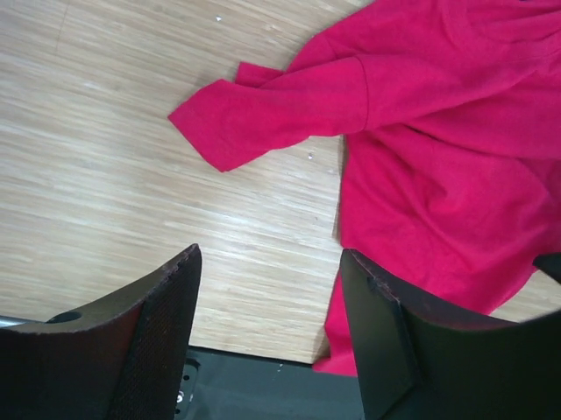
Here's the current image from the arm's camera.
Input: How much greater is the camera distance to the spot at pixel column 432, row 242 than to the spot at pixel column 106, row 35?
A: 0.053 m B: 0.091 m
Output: B
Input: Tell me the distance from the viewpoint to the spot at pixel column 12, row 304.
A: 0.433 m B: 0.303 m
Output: B
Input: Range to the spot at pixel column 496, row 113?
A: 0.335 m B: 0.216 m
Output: A
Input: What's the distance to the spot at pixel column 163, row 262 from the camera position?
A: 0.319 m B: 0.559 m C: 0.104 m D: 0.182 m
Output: A
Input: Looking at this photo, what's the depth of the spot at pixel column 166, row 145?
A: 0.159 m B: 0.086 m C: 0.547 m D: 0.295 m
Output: D
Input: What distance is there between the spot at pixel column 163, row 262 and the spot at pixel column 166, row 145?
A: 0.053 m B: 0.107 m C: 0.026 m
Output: B
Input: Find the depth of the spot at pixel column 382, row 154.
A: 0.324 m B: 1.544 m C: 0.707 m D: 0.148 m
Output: A
